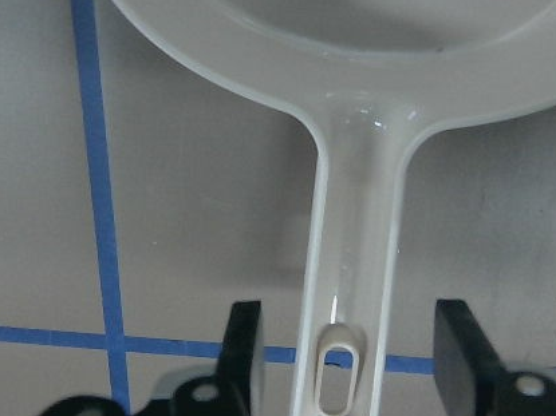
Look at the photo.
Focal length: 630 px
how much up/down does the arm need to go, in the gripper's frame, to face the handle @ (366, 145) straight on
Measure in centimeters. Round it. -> Jog 4 cm up.
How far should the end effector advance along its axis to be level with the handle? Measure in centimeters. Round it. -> About 6 cm.
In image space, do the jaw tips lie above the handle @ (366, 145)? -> No.
